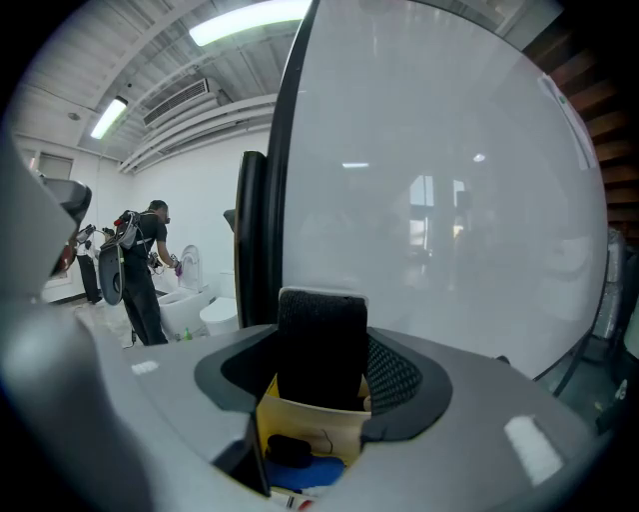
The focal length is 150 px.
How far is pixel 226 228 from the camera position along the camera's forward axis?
1.806 meters

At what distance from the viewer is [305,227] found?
0.364ft

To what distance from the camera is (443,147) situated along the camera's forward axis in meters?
0.087

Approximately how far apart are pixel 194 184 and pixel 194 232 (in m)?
0.765

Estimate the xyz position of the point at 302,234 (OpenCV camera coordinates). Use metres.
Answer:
(-0.015, -0.015, 0.112)

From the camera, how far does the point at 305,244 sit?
113mm

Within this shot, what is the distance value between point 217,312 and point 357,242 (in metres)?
1.467

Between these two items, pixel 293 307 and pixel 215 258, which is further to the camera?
pixel 215 258

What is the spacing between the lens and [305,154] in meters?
0.105

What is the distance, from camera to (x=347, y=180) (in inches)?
4.04

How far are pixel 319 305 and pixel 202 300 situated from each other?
2.011 m

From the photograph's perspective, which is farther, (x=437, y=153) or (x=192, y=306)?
(x=192, y=306)

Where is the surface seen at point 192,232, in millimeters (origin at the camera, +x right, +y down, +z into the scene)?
(-1950, -321, 1854)

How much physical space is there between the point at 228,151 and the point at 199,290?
1.938 meters

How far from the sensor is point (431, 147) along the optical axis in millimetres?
89

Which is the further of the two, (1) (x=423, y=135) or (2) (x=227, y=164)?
(2) (x=227, y=164)

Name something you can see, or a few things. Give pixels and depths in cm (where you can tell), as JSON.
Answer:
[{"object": "eraser", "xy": [321, 339], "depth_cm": 7.9}, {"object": "yellow box", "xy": [300, 420]}]

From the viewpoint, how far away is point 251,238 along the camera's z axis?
111mm
